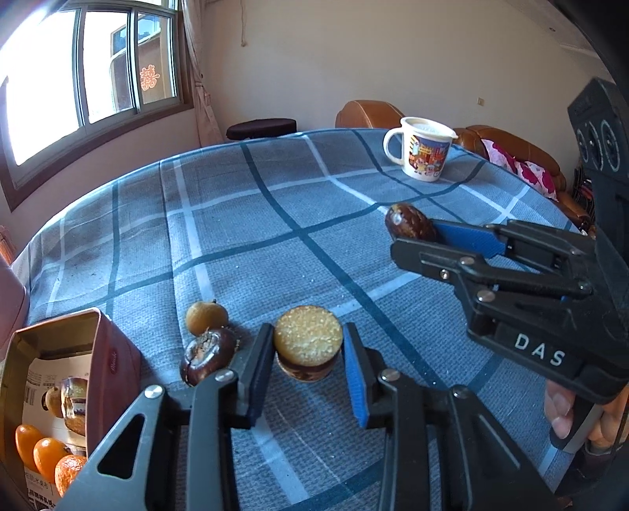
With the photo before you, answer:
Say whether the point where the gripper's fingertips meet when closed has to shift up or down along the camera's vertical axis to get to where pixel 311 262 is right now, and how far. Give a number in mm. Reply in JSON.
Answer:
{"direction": "up", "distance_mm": 41}

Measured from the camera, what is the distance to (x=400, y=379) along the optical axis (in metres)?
0.074

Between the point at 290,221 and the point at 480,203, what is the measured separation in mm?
303

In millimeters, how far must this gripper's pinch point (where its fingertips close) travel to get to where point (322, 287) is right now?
61

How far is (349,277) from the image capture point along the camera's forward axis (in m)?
0.194

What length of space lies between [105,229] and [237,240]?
0.643ft

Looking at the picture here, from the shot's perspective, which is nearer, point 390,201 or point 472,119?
point 390,201

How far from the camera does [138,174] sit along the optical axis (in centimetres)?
26.6

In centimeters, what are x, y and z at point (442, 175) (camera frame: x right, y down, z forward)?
(24.8, -17.2, 36.9)

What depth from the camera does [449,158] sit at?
37.5 centimetres

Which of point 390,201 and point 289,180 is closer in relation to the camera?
point 390,201

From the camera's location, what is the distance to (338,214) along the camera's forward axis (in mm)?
265

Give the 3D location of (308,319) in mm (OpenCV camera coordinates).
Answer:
(1, 25, 118)

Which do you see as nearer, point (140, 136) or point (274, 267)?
point (274, 267)

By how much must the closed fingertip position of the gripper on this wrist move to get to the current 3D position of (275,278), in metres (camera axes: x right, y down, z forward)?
(-0.025, -0.027, 0.062)

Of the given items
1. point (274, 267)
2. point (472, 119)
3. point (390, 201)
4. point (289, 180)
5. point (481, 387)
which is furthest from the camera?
point (472, 119)

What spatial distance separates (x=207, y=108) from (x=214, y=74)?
42.7 centimetres

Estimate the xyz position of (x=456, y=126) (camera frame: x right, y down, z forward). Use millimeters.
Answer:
(1612, -1549, 1895)

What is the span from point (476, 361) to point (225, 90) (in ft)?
8.565

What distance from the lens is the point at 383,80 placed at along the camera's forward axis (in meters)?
1.685

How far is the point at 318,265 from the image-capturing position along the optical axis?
0.206m

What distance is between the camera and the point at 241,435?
105 mm

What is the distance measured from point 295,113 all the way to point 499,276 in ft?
8.014

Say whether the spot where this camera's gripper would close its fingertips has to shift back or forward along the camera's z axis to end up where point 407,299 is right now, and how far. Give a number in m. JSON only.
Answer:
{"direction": "forward", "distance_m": 0.045}

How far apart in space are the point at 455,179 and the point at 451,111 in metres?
2.421

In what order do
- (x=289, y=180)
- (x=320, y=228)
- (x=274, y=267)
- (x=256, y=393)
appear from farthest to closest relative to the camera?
(x=289, y=180)
(x=320, y=228)
(x=274, y=267)
(x=256, y=393)

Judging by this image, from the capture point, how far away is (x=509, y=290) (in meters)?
0.070
